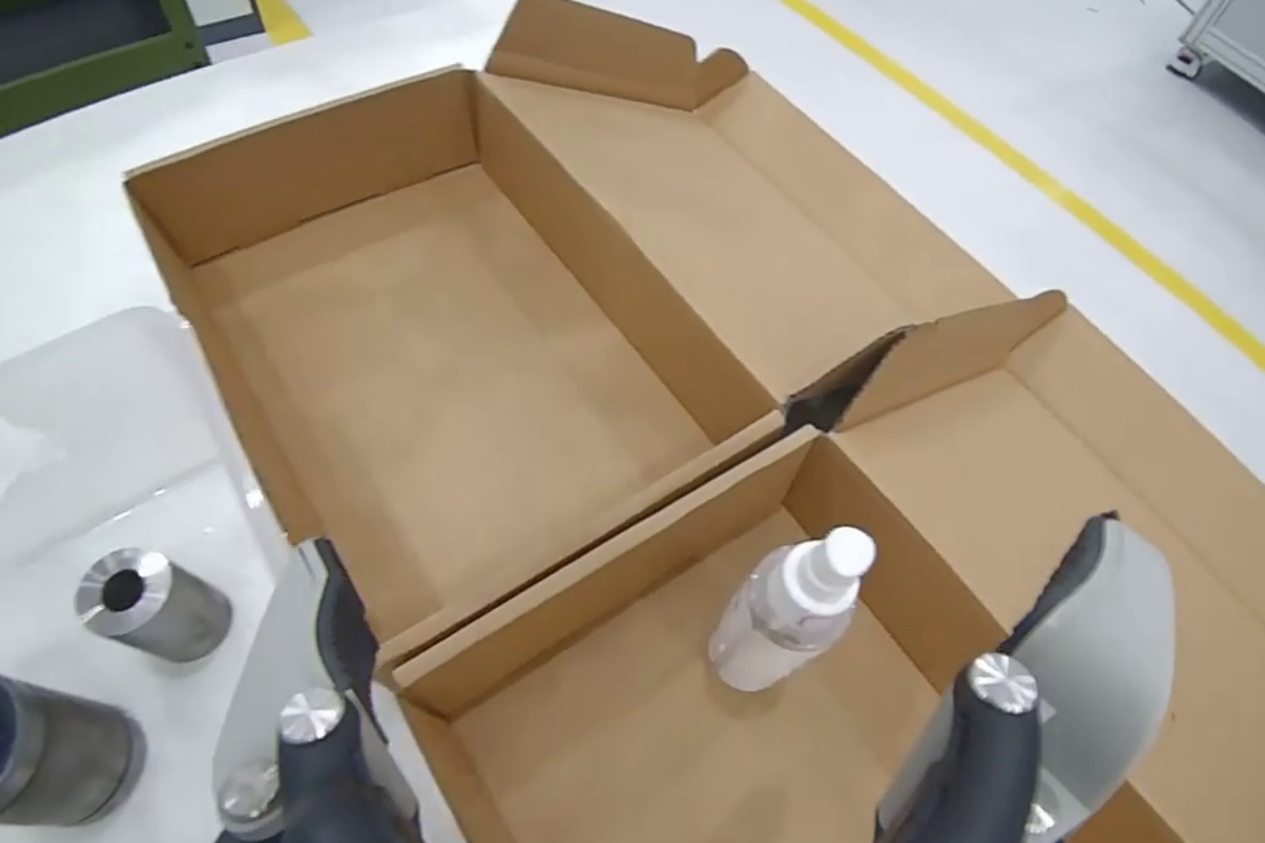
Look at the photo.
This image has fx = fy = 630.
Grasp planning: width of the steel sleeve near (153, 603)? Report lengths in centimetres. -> Approximately 3.8 centimetres.
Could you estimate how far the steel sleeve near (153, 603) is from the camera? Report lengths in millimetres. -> Approximately 246 millimetres.
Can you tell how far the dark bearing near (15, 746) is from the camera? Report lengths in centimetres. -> Approximately 20.1 centimetres.
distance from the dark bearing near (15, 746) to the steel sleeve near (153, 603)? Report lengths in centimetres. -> Approximately 6.5 centimetres.
